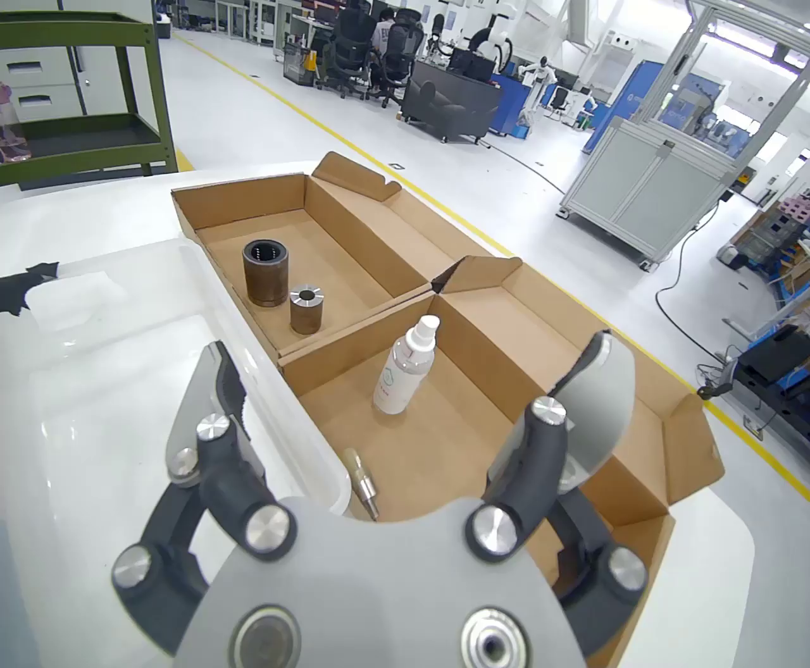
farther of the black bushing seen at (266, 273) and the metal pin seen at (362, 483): The black bushing
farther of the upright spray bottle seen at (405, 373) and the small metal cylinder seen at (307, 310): The small metal cylinder
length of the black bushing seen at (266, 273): 8.4cm
